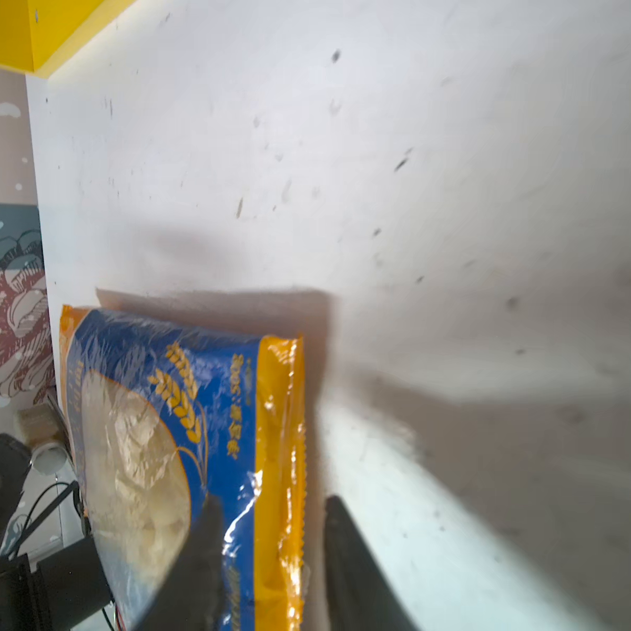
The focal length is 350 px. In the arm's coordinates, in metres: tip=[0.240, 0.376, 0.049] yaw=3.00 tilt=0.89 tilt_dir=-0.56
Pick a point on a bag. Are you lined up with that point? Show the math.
Bag: at (182, 401)
Going straight down, the gripper lands at: (361, 460)
Offset right in the picture: about -0.064 m
Offset up in the picture: about 0.009 m
Picture right, in the arm's axes = (cos(yaw), sin(yaw)) = (cos(3.00), sin(3.00)) = (-0.990, 0.141)
Picture up, in the arm's axes = (-sin(yaw), cos(yaw)) = (-0.141, -0.990)
Move = offset right * picture right + offset up * picture up = -0.064 * (-0.990, 0.141) + 0.009 * (-0.141, -0.990) = (0.062, -0.018) m
Goal = tip + move = (0.240, 0.376) + (0.062, -0.018) = (0.302, 0.358) m
Length of the move = sqrt(0.062^2 + (-0.018)^2) = 0.065 m
Lined up (within 0.02 m)? 0.065 >= 0.02, so no
